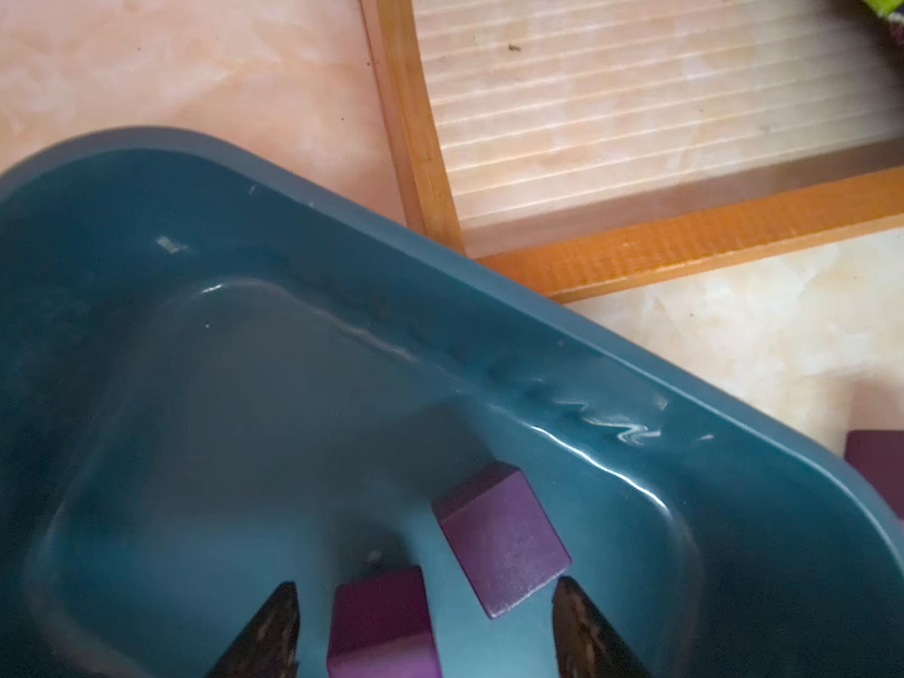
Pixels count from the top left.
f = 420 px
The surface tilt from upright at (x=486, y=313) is 8 deg.
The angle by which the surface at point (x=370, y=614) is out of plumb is 28 deg.
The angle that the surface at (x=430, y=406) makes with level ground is 5 deg.
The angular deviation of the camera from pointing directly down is 12 deg.
